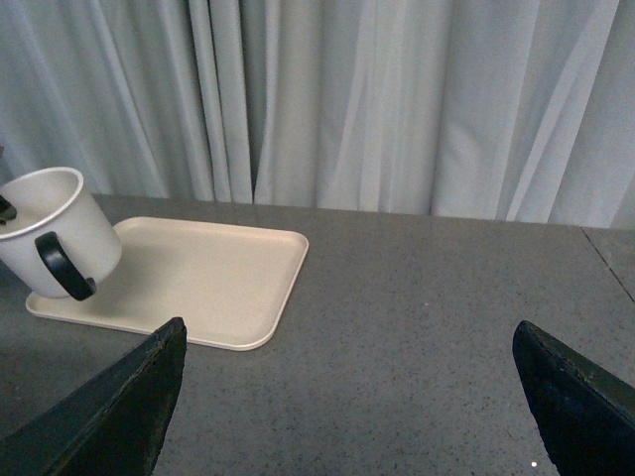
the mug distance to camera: 0.323 m.
